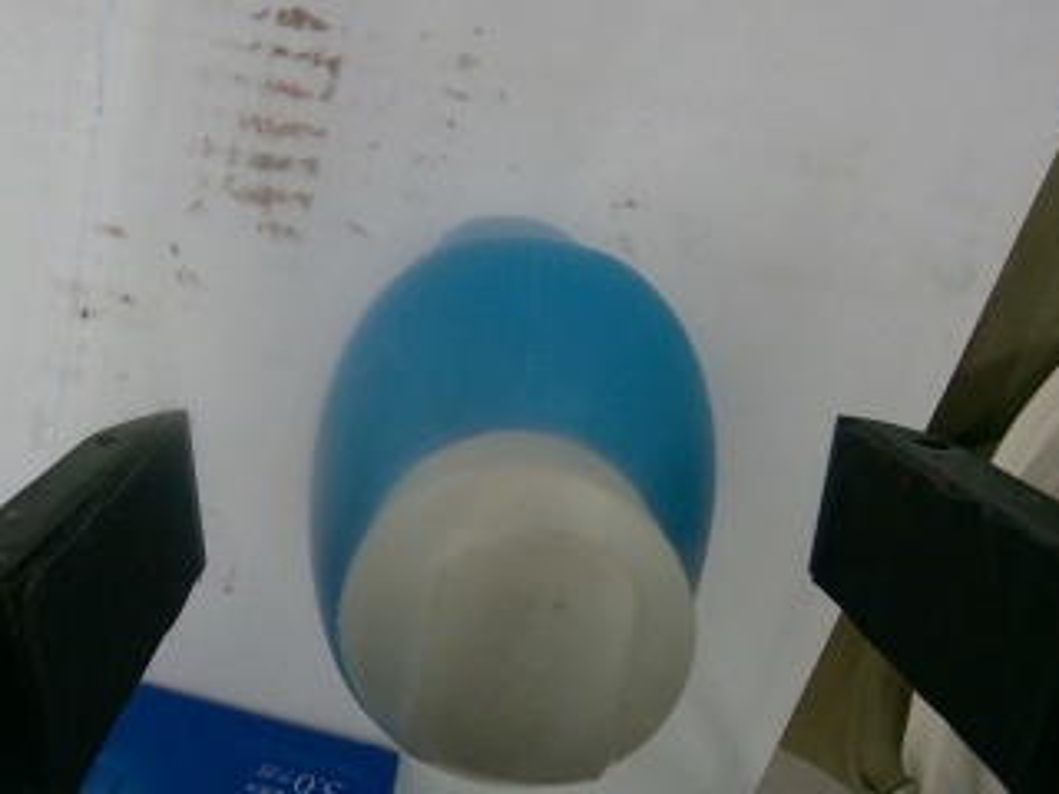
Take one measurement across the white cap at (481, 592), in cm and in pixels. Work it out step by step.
Actual size ≈ 3.1 cm
Endpoints: (369, 537), (680, 692)
Size in the image = √((680 − 369)² + (692 − 537)²) = 347 px
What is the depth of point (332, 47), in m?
0.232
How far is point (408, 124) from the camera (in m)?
0.235
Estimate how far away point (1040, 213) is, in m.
0.304
